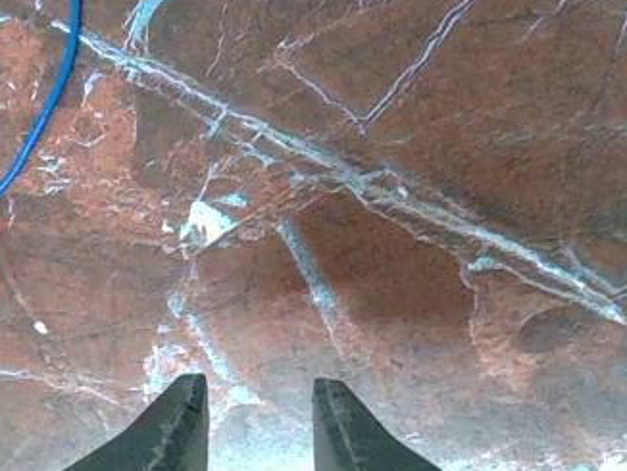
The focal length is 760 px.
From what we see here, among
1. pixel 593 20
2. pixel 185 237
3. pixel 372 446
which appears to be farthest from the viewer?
pixel 185 237

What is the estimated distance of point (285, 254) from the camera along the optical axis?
0.553ft

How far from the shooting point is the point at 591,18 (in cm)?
15.1

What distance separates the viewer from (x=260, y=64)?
16.2cm

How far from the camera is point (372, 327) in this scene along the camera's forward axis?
0.168 m

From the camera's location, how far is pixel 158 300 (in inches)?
6.90

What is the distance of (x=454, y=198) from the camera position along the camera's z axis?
6.33 inches

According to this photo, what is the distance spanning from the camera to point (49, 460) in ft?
0.617

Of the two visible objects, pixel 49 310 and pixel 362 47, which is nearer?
pixel 362 47

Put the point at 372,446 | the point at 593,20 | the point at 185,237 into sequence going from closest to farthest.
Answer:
the point at 372,446 → the point at 593,20 → the point at 185,237

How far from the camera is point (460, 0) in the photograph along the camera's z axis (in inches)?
6.05

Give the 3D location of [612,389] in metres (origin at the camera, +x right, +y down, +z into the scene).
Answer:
(0.064, 0.033, 0.162)

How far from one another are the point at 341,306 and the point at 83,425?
74 millimetres

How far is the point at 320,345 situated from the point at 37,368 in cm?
7.2

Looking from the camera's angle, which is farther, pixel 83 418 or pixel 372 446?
pixel 83 418

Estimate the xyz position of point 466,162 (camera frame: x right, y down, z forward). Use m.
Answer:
(0.031, -0.015, 0.159)

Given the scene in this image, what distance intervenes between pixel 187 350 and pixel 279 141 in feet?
0.177

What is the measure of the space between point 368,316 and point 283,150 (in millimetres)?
41

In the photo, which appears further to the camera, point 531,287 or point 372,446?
point 531,287

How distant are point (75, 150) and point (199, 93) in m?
0.032

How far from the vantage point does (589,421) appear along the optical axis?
16.4 centimetres

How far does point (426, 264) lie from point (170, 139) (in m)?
0.062

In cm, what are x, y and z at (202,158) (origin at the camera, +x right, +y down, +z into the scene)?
(-2.5, -1.7, 16.8)
